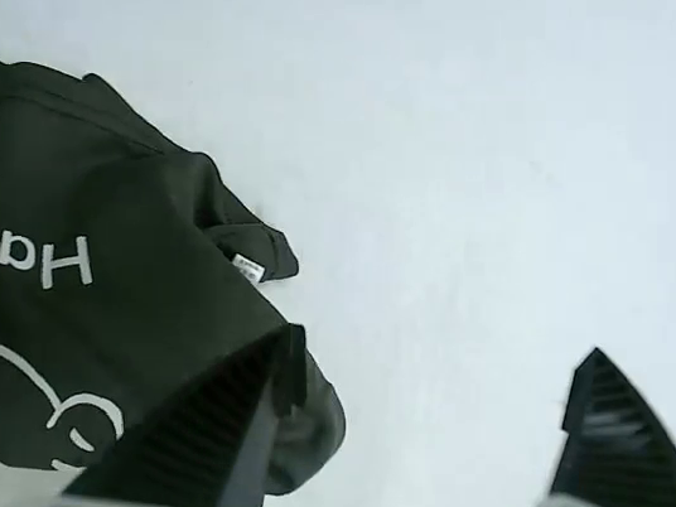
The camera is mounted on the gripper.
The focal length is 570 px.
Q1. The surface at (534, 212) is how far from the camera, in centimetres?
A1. 31.9 cm

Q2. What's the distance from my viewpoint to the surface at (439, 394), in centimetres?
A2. 27.8 cm

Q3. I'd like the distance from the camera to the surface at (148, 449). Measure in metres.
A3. 0.089 m

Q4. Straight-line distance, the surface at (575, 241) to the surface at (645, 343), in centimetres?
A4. 6.7 cm

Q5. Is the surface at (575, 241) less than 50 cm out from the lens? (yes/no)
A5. yes

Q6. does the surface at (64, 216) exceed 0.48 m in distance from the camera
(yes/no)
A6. no

